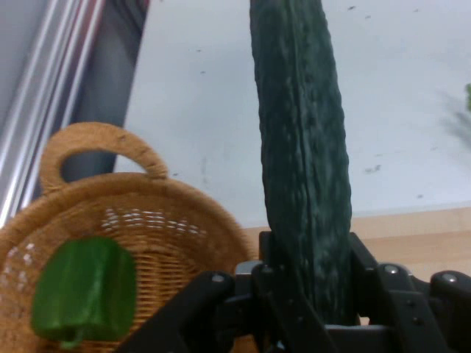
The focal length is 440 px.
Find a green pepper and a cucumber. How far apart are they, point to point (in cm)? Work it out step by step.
Green pepper: at (85, 290), depth ~ 33.6 cm
Cucumber: at (302, 184), depth ~ 14.7 cm
Difference in the image plane ~ 15.9 cm
Depth difference = 33.6 - 14.7 = 18.9 cm
Distance = sqrt(difference in the image plane**2 + depth difference**2) = sqrt(15.9**2 + 18.9**2) = 24.7 cm
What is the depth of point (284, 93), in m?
0.152
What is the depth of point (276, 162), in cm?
15.3
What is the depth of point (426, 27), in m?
0.466
